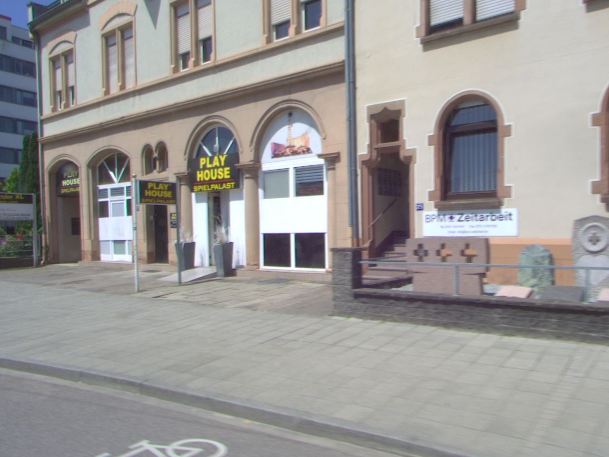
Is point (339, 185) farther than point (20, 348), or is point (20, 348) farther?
point (339, 185)

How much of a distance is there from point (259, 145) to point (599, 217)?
29.2ft

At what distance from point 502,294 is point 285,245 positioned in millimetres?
7196

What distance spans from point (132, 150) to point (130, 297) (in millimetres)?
7723

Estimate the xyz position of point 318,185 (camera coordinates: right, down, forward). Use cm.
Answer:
(38, -101, 1225)

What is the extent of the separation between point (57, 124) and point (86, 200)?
3.67 m

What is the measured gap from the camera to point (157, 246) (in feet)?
56.1

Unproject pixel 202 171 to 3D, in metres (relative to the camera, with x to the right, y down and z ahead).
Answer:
(-2.92, -1.58, 14.81)

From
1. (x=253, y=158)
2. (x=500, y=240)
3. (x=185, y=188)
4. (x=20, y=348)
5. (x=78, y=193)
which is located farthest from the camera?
(x=78, y=193)

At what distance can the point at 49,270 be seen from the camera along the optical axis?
60.9ft

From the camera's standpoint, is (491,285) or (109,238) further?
(109,238)

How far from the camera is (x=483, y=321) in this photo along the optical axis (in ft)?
19.9

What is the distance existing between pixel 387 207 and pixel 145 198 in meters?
5.69

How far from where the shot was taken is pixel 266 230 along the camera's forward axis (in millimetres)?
13407

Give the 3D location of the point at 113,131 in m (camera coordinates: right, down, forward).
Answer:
(-6.54, -3.22, 18.15)

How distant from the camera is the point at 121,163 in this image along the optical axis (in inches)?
736

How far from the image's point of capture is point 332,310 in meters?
8.26

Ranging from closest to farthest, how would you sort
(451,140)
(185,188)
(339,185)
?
(451,140), (339,185), (185,188)

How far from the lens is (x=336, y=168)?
1152 centimetres

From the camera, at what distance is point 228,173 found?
46.2 ft

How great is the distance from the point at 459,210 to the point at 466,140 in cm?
159

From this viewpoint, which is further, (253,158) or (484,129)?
(253,158)

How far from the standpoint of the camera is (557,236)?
8.20 m
